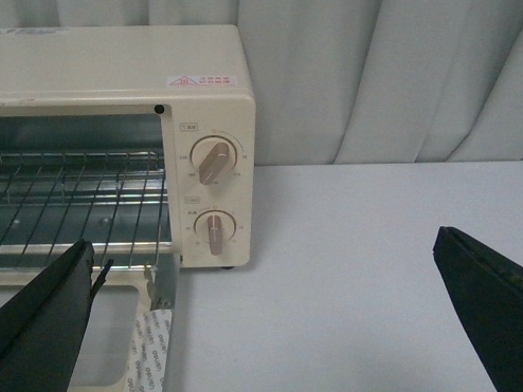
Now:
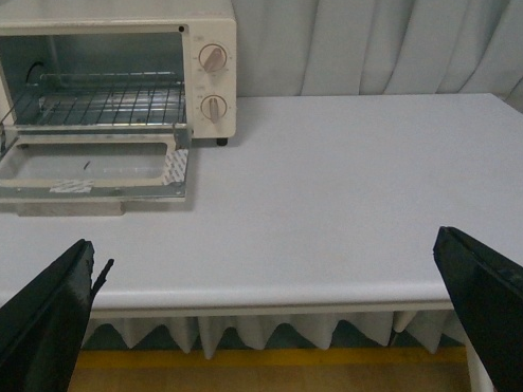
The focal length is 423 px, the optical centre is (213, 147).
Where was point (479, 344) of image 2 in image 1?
on the gripper
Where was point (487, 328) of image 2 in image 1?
on the gripper
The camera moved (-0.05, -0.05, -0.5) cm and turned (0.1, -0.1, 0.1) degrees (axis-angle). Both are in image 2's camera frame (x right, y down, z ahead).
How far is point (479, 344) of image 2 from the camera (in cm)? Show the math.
In image 1: it moves with the camera, so can't triangulate
Depth by eye: about 8.7 cm
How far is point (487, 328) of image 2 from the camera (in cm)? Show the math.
In image 1: it moves with the camera, so can't triangulate
Depth by eye: about 8.4 cm
